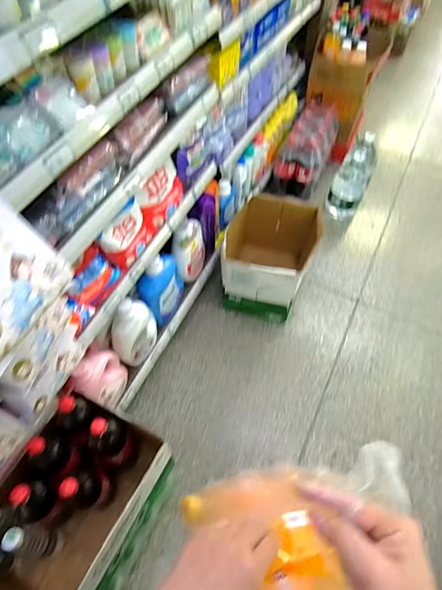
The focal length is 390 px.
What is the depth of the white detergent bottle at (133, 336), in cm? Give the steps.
Edges: (133, 299), (133, 367)
Actual size ≈ 21.6 cm
Size in pixels = 367 - 299 = 68 px
Distance = focal length · actual size / size in pixels = 390 · 21.6 / 68 = 123.9 cm
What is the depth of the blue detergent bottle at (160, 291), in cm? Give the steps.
Edges: (160, 254), (160, 329)
Actual size ≈ 25.5 cm
Size in pixels = 329 - 254 = 75 px
Distance = focal length · actual size / size in pixels = 390 · 25.5 / 75 = 132.6 cm
